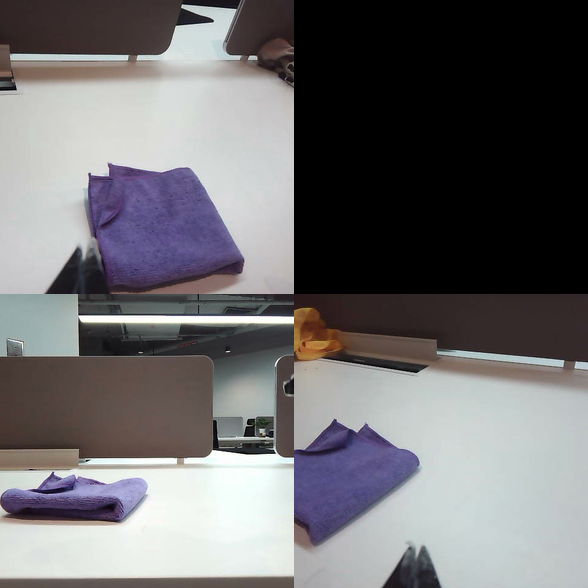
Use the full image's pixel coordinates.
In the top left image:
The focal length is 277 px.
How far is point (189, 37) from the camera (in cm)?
100.8
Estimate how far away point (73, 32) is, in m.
0.637
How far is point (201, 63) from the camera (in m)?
0.819
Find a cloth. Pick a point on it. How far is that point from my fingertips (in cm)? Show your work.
Where the fingertips would meet: pixel (84, 259), depth ≈ 9.5 cm
Cloth: pixel (161, 223), depth ≈ 33.1 cm
Ahead = object depth - fingertip depth = 33.1 - 9.5 = 23.6 cm
Right of the fingertips ≈ 6.9 cm
Down from the fingertips ≈ 5.2 cm
Straight-line distance = √(ahead² + right² + down²) = √(23.6² + 6.9² + 5.2²) = 25.1 cm
